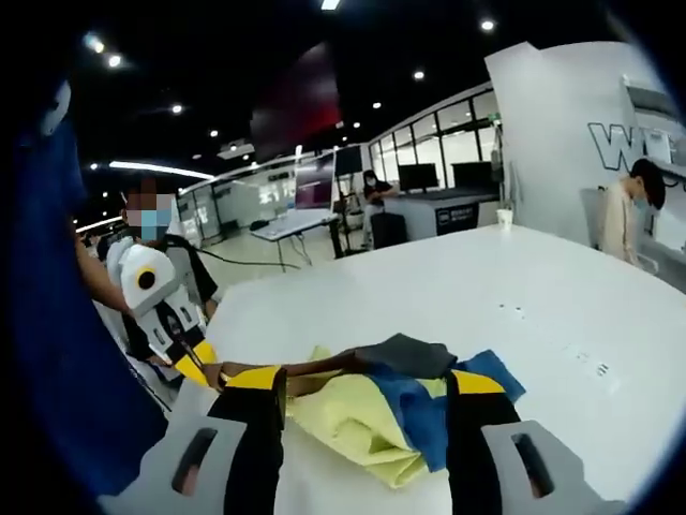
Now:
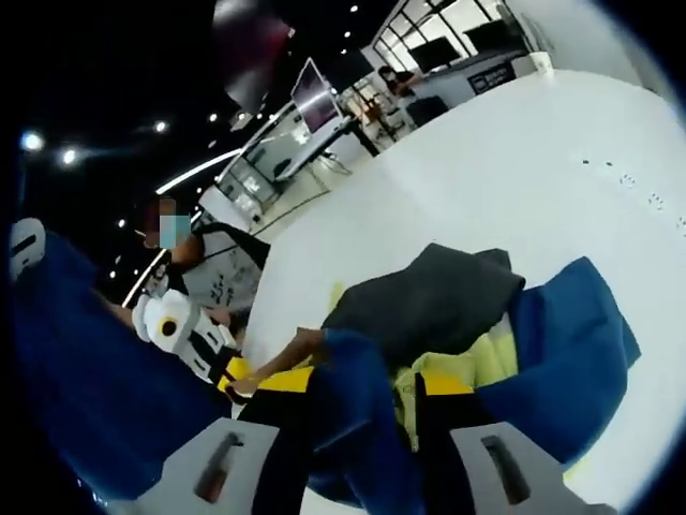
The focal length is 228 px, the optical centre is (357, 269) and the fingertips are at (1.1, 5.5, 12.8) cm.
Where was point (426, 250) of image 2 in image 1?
[394, 336]
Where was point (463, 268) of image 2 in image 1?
[421, 349]
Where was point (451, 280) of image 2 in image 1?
[413, 353]
